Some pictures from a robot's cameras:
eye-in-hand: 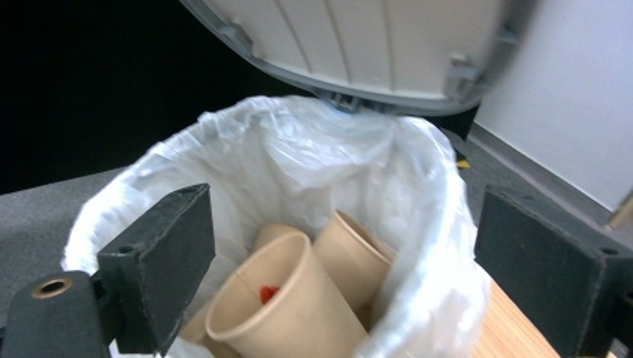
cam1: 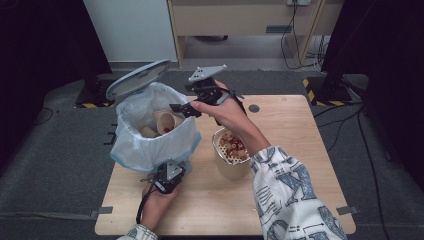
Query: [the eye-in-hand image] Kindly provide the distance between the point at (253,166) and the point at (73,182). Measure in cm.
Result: I get 159.5 centimetres.
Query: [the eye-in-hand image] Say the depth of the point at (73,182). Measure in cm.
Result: About 147.5 centimetres from the camera.
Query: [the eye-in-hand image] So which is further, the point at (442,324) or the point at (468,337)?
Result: The point at (468,337).
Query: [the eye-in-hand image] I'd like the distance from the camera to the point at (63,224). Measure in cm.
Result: Its depth is about 128.9 centimetres.
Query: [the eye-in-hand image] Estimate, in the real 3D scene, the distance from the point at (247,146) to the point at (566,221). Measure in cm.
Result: Roughly 22.7 centimetres.
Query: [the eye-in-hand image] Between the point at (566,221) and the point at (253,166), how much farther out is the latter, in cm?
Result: Roughly 20.6 centimetres farther from the camera.
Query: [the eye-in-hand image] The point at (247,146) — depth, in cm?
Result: The point at (247,146) sits about 26.6 centimetres away.
